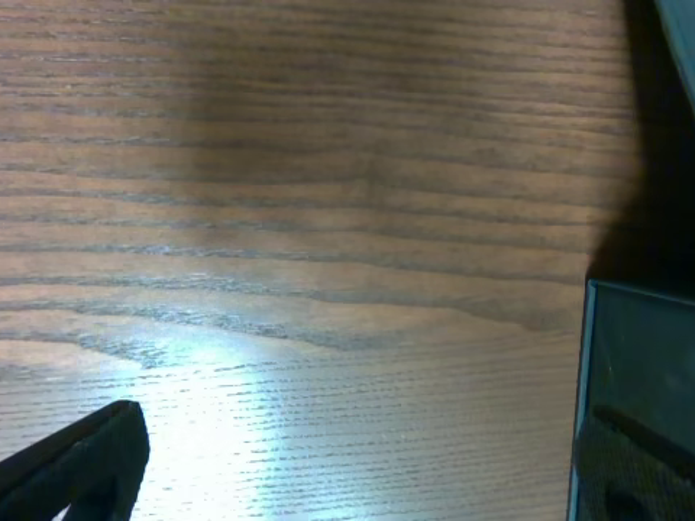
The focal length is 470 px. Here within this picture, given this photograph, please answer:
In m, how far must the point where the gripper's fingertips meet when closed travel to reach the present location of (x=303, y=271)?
0.101

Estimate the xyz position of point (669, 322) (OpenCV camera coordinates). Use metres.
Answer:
(0.119, 0.023, 0.169)

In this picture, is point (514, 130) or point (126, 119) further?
point (514, 130)

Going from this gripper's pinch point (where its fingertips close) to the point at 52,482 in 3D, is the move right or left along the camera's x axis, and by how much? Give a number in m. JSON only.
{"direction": "left", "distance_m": 0.044}

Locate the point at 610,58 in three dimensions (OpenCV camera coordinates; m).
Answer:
(0.113, -0.087, 0.198)

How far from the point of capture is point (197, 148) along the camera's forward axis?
0.178m

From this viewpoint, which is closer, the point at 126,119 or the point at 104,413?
the point at 104,413

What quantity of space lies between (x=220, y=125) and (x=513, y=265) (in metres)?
0.133

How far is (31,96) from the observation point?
0.168 meters

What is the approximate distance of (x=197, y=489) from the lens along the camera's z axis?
0.194 metres

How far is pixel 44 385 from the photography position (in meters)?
0.180

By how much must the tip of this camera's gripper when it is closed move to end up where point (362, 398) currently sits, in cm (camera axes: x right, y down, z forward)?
(0.5, 2.5, 10.5)

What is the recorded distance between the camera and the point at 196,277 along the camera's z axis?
184 mm

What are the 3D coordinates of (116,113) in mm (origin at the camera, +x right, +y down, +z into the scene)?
(-84, -54, 173)

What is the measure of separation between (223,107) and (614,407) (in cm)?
20.2

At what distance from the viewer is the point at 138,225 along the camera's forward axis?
0.178 meters

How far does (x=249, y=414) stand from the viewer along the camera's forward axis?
0.194 meters

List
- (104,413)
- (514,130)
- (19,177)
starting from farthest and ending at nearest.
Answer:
(514,130) → (19,177) → (104,413)

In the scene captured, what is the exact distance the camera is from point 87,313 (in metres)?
0.179

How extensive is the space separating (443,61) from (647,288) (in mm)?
121

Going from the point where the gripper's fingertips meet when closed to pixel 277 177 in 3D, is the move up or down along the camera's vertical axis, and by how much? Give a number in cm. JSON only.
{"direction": "up", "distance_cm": 6.6}

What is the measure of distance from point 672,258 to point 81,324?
10.09 inches

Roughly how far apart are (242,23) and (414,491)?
0.207 meters

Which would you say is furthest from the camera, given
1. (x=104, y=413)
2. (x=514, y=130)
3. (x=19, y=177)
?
(x=514, y=130)

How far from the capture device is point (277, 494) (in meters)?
0.200
